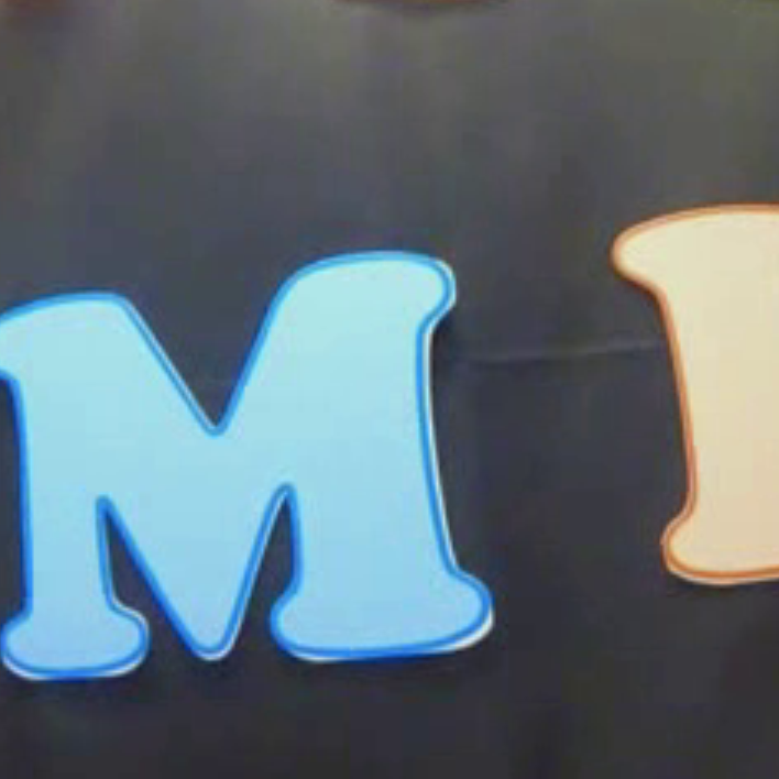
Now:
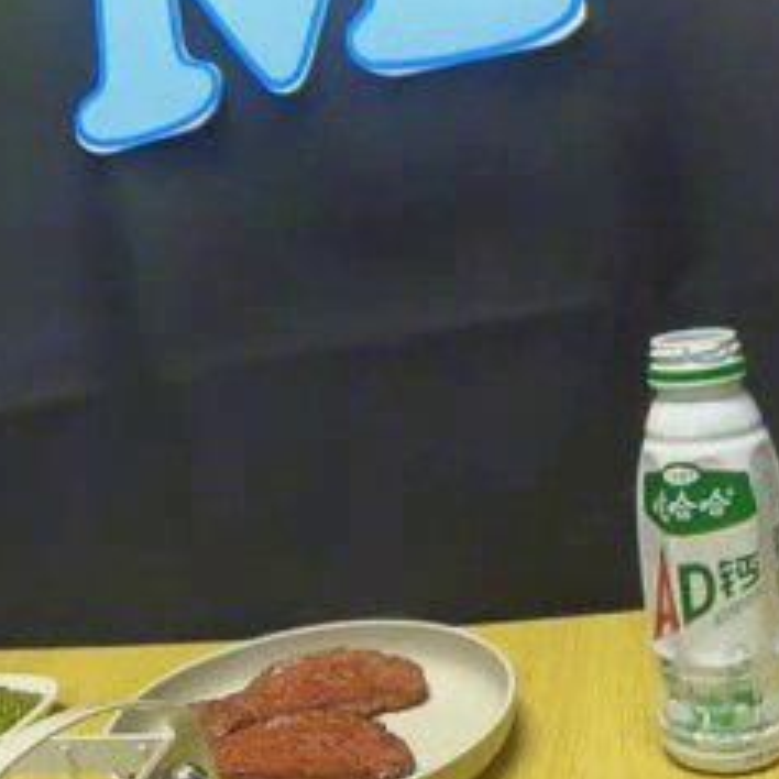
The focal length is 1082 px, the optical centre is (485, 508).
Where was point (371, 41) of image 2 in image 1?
[293, 624]
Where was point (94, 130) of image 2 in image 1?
[19, 654]
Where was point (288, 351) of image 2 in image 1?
out of view
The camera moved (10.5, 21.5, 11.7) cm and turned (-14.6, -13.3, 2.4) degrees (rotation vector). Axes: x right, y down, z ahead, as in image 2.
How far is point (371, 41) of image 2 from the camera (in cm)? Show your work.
Match in image 1: (293, 624)
Lens distortion: too large to triangulate
Estimated depth ≈ 59.1 cm
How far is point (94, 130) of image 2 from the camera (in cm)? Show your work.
Match in image 1: (19, 654)
Lens distortion: too large to triangulate
Estimated depth ≈ 63.4 cm
